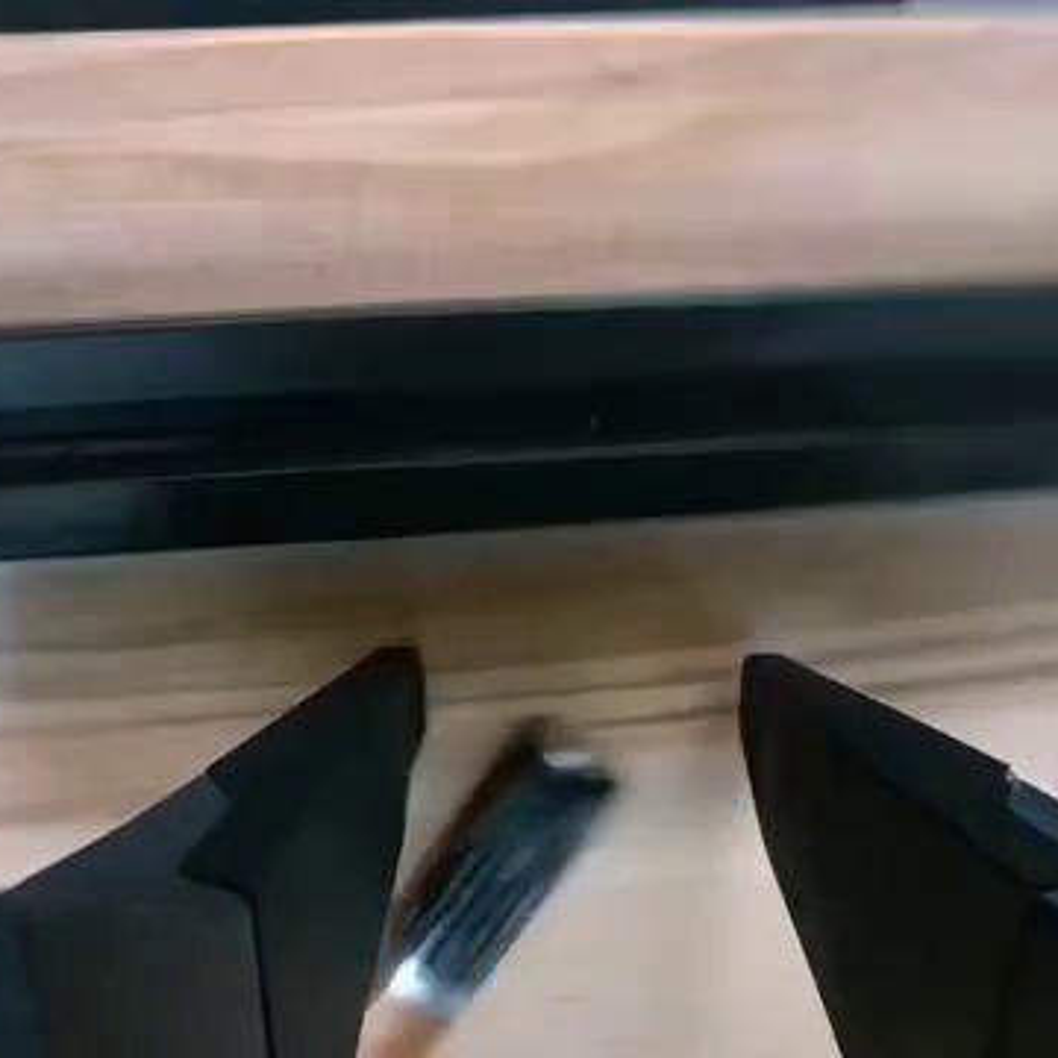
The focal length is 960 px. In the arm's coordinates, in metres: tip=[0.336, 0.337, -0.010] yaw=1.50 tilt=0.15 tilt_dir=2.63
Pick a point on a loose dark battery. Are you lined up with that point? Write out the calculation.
Loose dark battery: at (495, 880)
Going straight down, the gripper lands at: (591, 703)
Error right in the image ≈ -0.011 m
Error up in the image ≈ -0.019 m
Image right, in the arm's axes = (cos(yaw), sin(yaw)) = (cos(1.50), sin(1.50)) = (0.071, 0.997)
Image up, in the arm's axes = (-sin(yaw), cos(yaw)) = (-0.997, 0.071)
Move = error right × image right + error up × image up = -0.011 × (0.071, 0.997) + (-0.019) × (-0.997, 0.071) = (0.018, -0.012) m
New position = tip + move = (0.336, 0.337) + (0.018, -0.012) = (0.354, 0.325) m
Distance to move = √(0.018² + (-0.012)²) = 0.022 m
Lined up (within 0.02 m)? 0.022 ≥ 0.02, so no
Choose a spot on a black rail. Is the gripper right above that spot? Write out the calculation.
Black rail: at (436, 412)
Going straight down, the gripper lands at: (591, 703)
Error right in the image ≈ -0.017 m
Error up in the image ≈ 0.036 m
Image right, in the arm's axes = (cos(yaw), sin(yaw)) = (cos(1.50), sin(1.50)) = (0.071, 0.997)
Image up, in the arm's axes = (-sin(yaw), cos(yaw)) = (-0.997, 0.071)
Move = error right × image right + error up × image up = -0.017 × (0.071, 0.997) + 0.036 × (-0.997, 0.071) = (-0.037, -0.014) m
New position = tip + move = (0.336, 0.337) + (-0.037, -0.014) = (0.299, 0.323) m
Distance to move = √((-0.037)² + (-0.014)²) = 0.040 m
Lined up (within 0.02 m)? 0.040 ≥ 0.02, so no
